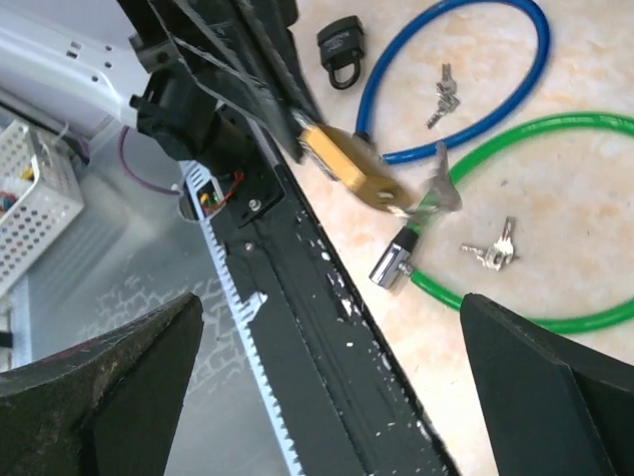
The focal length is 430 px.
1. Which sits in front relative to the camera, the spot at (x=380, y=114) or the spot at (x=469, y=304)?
the spot at (x=469, y=304)
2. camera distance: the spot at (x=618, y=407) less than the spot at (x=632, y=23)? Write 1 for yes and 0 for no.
1
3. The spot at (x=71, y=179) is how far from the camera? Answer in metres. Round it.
0.73 m
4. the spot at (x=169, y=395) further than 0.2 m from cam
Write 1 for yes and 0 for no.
0
